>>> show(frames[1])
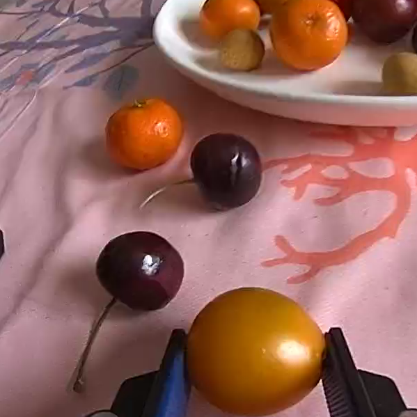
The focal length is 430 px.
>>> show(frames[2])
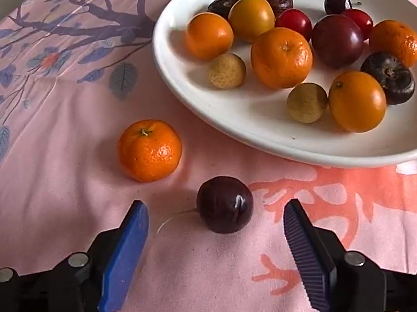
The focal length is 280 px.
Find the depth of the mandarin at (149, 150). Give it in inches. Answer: 5.6 inches.
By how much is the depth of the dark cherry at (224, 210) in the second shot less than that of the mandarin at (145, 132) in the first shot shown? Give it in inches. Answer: 2.4 inches.
